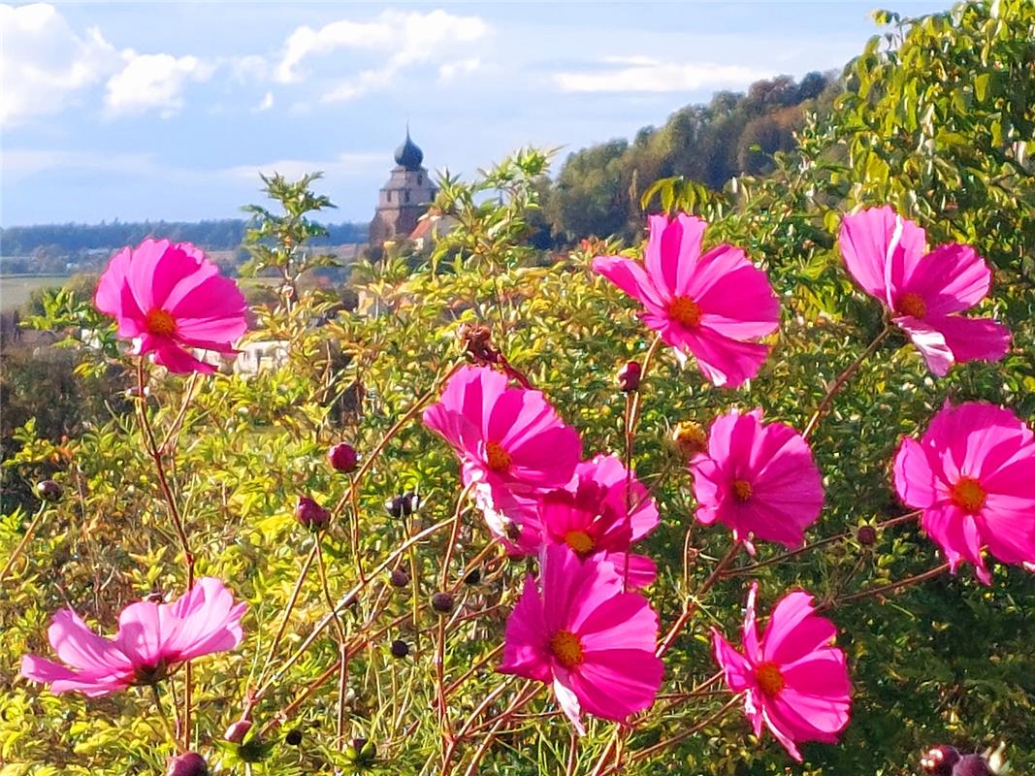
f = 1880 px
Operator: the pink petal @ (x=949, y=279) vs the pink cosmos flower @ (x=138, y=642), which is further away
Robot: The pink petal, by depth.
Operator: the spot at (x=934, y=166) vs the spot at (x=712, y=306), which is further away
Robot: The spot at (x=934, y=166), by depth.
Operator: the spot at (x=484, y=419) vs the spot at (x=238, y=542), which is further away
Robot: The spot at (x=238, y=542), by depth.
